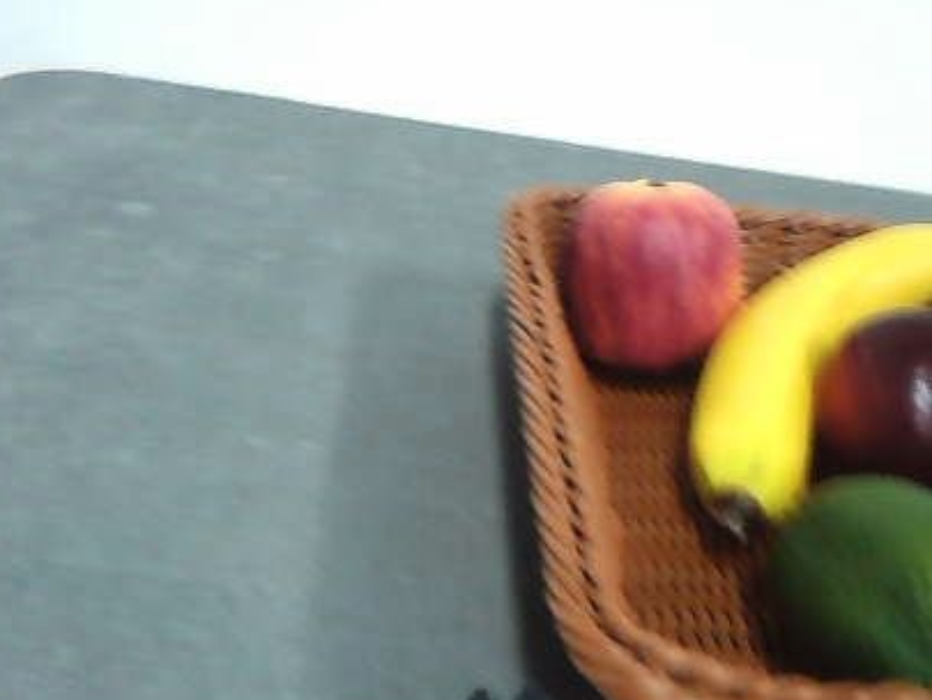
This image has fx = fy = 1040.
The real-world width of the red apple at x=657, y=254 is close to 6.6 centimeters.
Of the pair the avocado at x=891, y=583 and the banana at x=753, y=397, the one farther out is the banana.
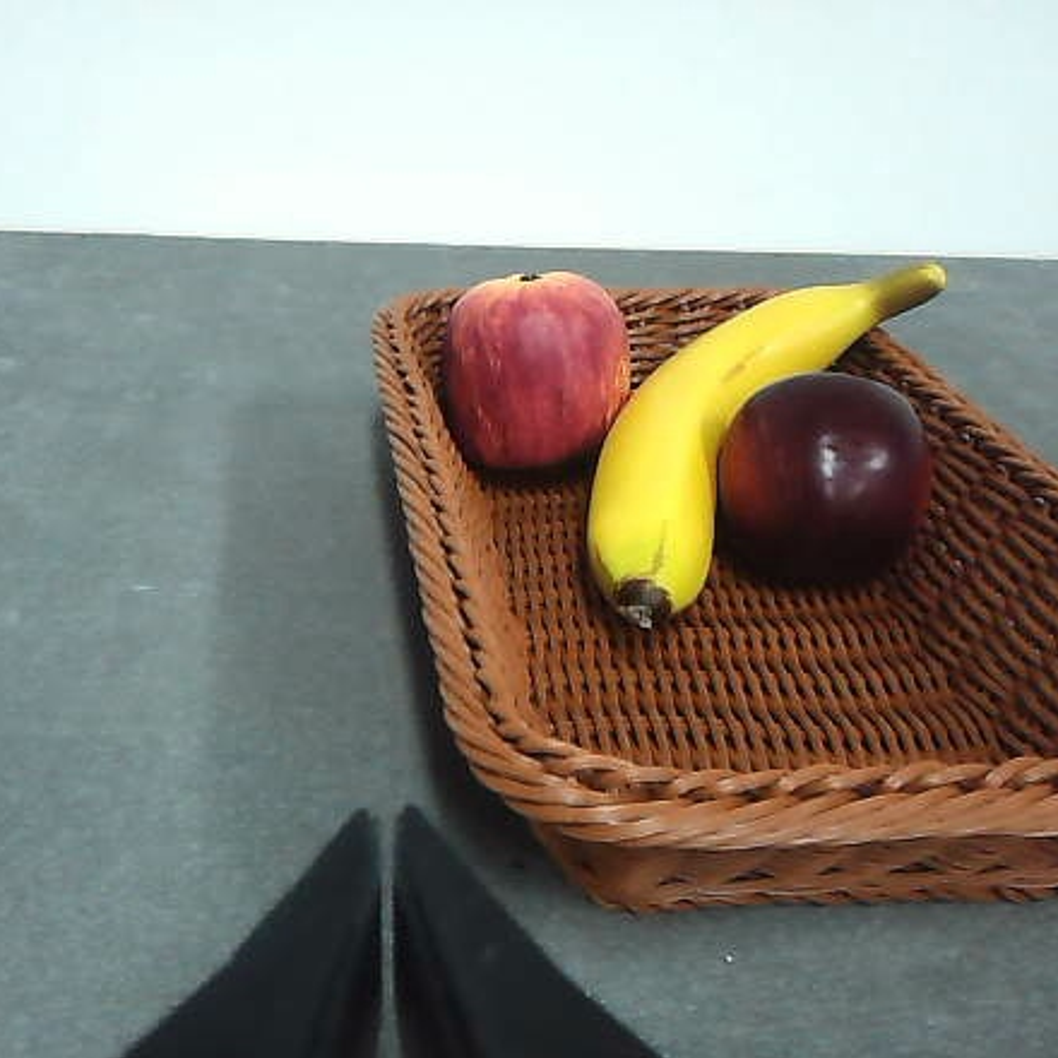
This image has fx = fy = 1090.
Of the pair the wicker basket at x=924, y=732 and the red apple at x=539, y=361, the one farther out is the red apple.
